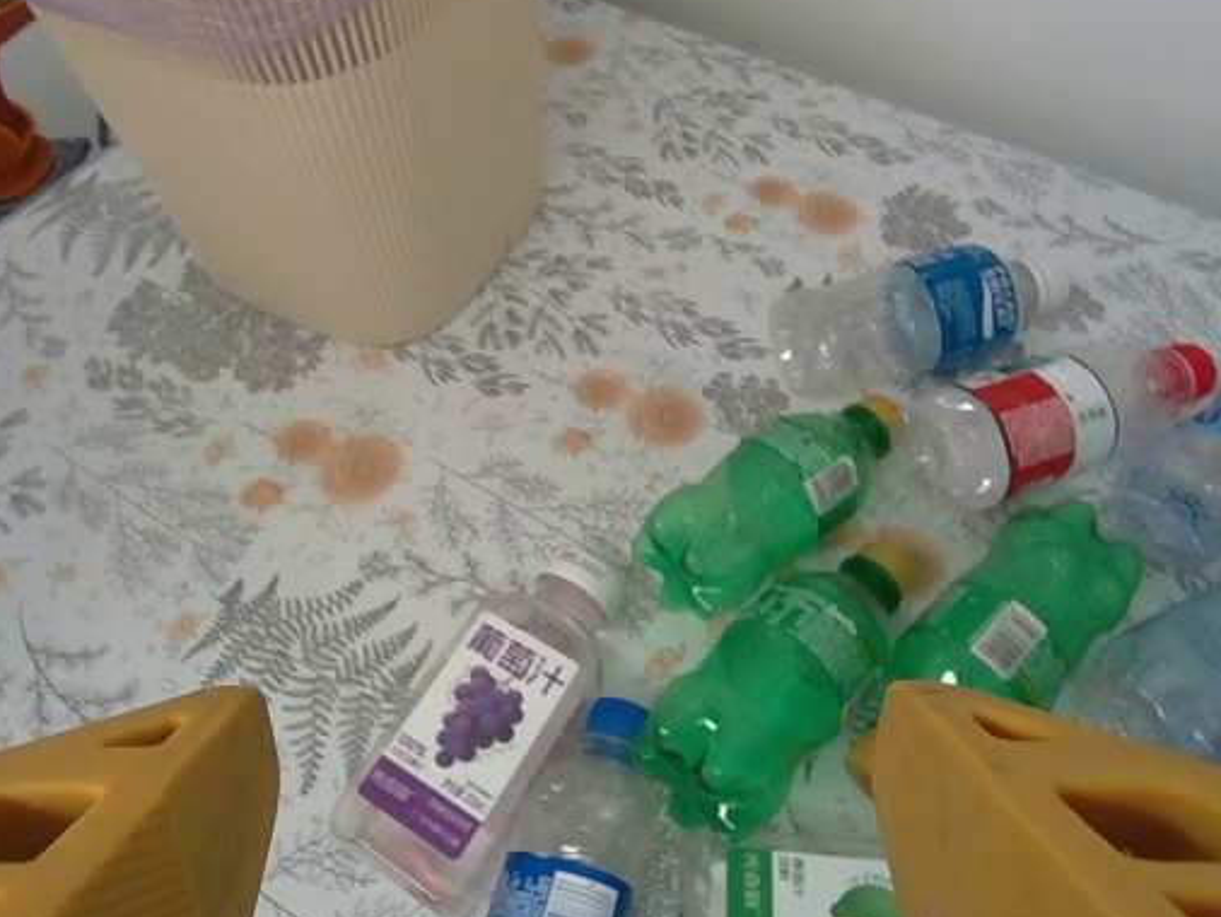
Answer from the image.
- What's the grape-label bottle located at column 430, row 799's width?
A) 2.5 in
B) 3.5 in
- A
- Set the gripper width for the lime-labelled bottle located at column 795, row 479: how wide is it?
A) 2.3 in
B) 4.4 in
C) 0.6 in
D) 1.2 in
- A
- From the camera's point of view, is the lime-labelled bottle located at column 795, row 479 or the grape-label bottle located at column 430, row 799 farther away?
A) the grape-label bottle
B) the lime-labelled bottle
- B
- Give me a length estimate for the grape-label bottle located at column 430, row 799.
A) 1.7 in
B) 10.8 in
C) 5.8 in
D) 3.2 in
- C
